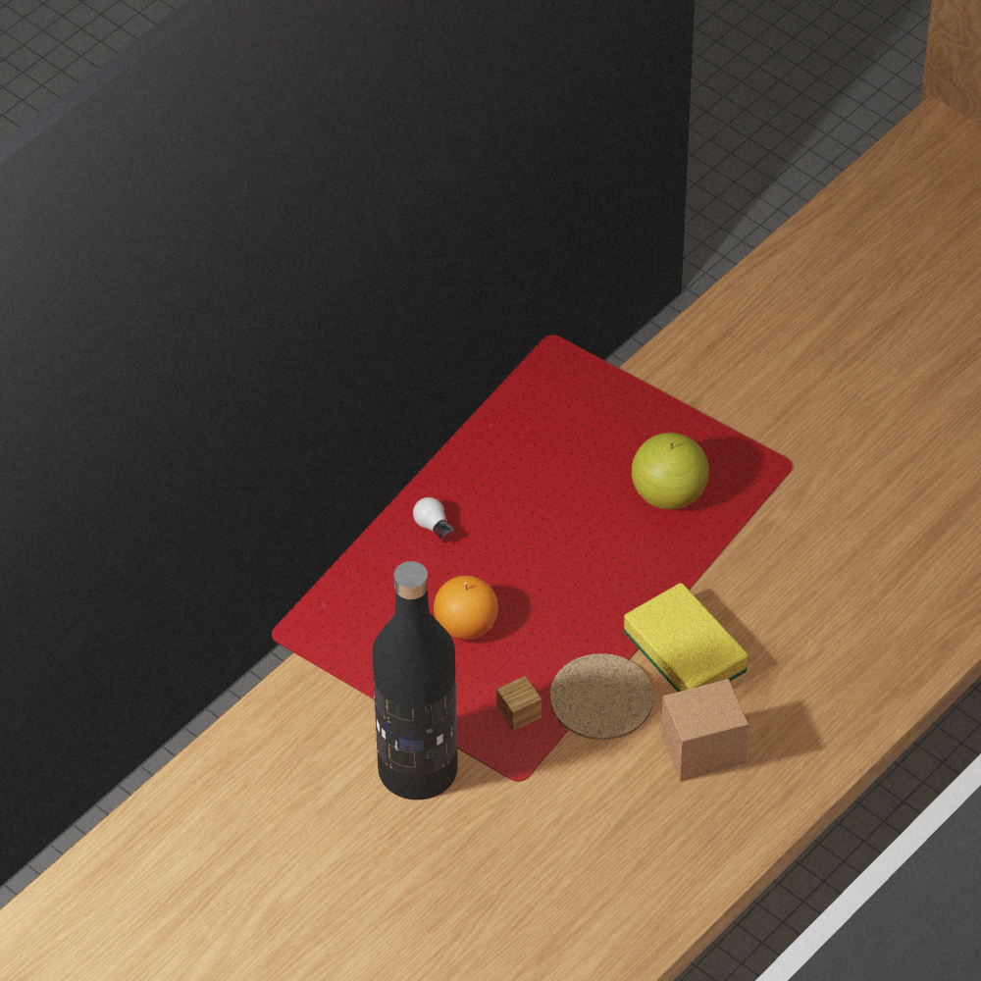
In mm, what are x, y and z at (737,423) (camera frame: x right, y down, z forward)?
(251, -68, 4114)

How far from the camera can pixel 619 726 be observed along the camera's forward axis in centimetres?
387.3

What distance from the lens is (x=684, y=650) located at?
3898 millimetres

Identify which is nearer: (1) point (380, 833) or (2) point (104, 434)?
(1) point (380, 833)

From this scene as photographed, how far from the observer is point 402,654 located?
12.042ft

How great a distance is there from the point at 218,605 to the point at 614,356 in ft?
2.280

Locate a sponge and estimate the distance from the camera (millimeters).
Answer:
(685, 640), 3906 millimeters

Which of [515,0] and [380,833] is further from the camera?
[515,0]

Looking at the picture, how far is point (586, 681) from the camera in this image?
3.906 meters

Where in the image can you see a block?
(519, 702)

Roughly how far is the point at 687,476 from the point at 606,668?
218mm

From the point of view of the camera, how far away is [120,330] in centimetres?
405.3

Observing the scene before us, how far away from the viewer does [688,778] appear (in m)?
3.839

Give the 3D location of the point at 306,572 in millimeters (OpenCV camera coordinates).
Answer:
(-211, 94, 4649)

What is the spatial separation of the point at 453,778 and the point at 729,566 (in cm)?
37.2

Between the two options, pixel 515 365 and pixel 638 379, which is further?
pixel 515 365

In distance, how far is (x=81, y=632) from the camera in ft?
14.175

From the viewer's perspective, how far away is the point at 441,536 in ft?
13.124

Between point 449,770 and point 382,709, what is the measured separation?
0.117 metres
